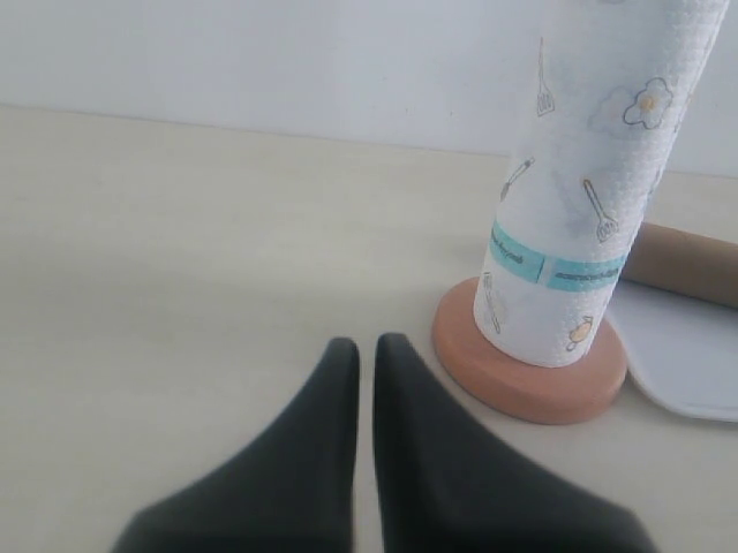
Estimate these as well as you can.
Question: Camera-to-point column 735, row 286 range? Roughly is fine.
Answer: Maybe 18 in.

Question: Camera-to-point column 646, row 252 range? Roughly is fine.
Answer: Maybe 18 in.

Question: Camera-to-point column 232, row 304 range? Roughly is fine.
Answer: Maybe 16 in.

Question: Camera-to-point column 230, row 120 range? Roughly is fine.
Answer: Maybe 27 in.

Question: Camera-to-point column 272, row 298 range? Roughly is fine.
Answer: Maybe 17 in.

Question: Camera-to-point column 614, row 347 range? Roughly is fine.
Answer: Maybe 15 in.

Question: How far from the camera would you say point column 385, row 158 is? Roughly is fine.
Answer: I'd estimate 26 in.

